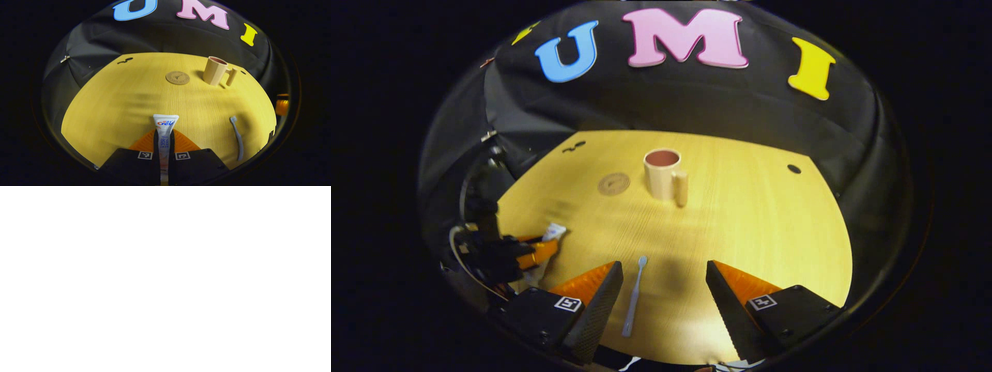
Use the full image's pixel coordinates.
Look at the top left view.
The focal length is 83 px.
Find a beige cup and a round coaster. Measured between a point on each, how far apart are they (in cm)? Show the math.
Beige cup: pixel (215, 70), depth ~ 24.4 cm
Round coaster: pixel (177, 78), depth ~ 30.9 cm
Offset in the image plane ~ 13.3 cm
Depth offset = 30.9 - 24.4 = 6.5 cm
Total distance = sqrt(offset in the image plane**2 + depth offset**2) = sqrt(13.3**2 + 6.5**2) = 14.8 cm
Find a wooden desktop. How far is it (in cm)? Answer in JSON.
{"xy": [116, 98], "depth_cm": 23.3}
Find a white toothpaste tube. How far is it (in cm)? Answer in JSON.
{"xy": [165, 122], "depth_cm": 13.4}
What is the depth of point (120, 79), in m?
0.301
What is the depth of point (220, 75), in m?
0.251
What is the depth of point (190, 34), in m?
0.376
